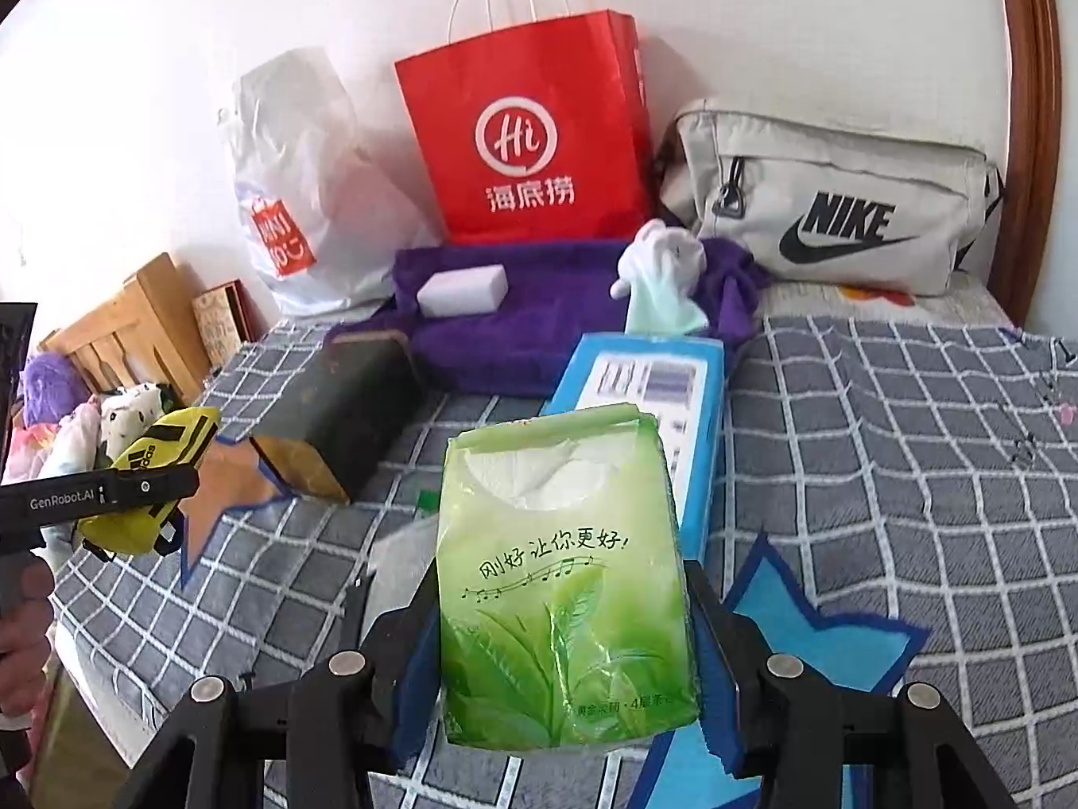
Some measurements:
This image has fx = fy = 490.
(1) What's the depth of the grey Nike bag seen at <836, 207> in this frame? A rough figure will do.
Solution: 0.36 m.
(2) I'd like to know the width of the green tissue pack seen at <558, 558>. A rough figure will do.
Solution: 0.05 m.
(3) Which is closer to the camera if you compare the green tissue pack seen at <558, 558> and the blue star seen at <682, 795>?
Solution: The green tissue pack.
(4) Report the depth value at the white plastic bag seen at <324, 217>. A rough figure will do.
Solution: 0.43 m.
